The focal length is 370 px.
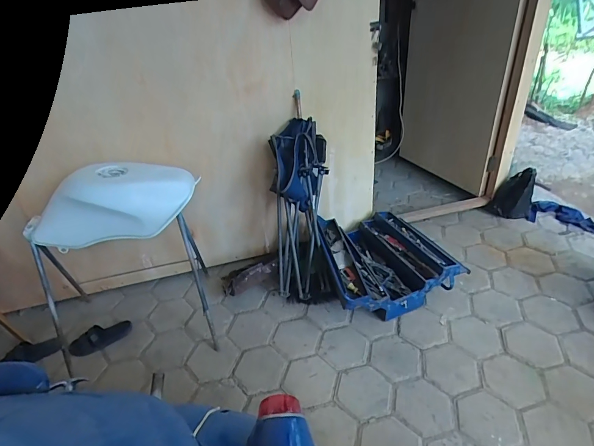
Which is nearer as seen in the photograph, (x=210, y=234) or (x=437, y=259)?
(x=437, y=259)

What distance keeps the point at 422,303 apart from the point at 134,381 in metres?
1.22

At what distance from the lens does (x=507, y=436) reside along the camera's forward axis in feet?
3.86

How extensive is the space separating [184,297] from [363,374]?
92.4 cm

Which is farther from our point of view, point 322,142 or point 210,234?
point 210,234

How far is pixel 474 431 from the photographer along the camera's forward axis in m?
1.20

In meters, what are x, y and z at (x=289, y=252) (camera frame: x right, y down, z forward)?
(-0.034, 0.138, 1.713)

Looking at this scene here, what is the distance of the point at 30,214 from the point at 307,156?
1.24m

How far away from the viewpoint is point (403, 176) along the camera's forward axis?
98.09 inches

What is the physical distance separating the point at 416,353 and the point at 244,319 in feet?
2.37

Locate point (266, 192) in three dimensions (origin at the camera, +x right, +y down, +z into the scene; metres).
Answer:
(-0.150, -0.149, 1.814)

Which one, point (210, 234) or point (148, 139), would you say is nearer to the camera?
point (148, 139)

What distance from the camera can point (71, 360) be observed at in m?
1.46

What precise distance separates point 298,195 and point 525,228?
4.424 feet

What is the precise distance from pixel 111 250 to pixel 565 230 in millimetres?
2366

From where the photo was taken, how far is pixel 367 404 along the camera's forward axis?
127.6 cm

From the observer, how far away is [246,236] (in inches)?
76.15

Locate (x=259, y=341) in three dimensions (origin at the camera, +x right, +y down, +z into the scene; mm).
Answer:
(-157, 490, 1528)

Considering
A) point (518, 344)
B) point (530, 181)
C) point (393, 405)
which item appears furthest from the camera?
point (530, 181)

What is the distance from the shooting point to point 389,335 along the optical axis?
59.74 inches

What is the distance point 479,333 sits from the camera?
1491 millimetres

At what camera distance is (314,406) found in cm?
128.4

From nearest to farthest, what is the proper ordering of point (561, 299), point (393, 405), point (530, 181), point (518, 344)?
point (393, 405)
point (518, 344)
point (561, 299)
point (530, 181)
